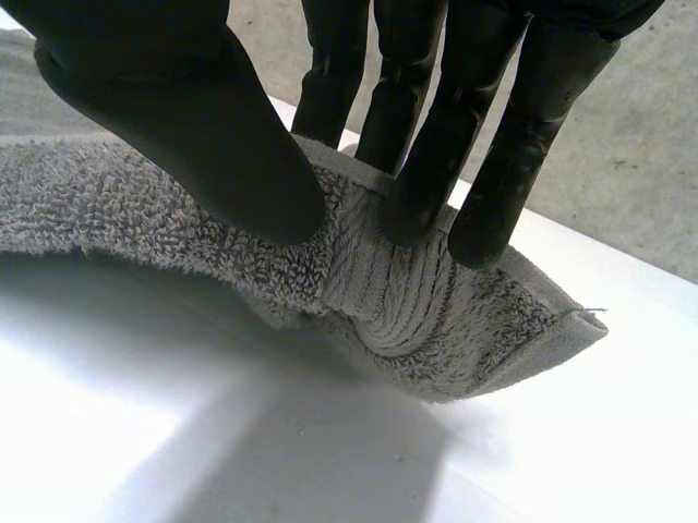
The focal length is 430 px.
Which one is more distant from the lens: pixel 613,102 or pixel 274,51? Answer: pixel 274,51
Compute the depth of pixel 639,190 in camera coordinates. Answer: 58.1 cm
How far does the camera sit from pixel 639,153? Answer: 56.7 cm
Work out how far pixel 640,105 is from the camera's viewpoint. Answer: 55.0 cm
camera to pixel 602,78 distance pls Answer: 55.7 cm
Report the point-to-point distance between pixel 639,190 and pixel 274,51. Answer: 60.2 cm
how far is pixel 602,78 from pixel 648,242 in real life Answer: 23.3 cm
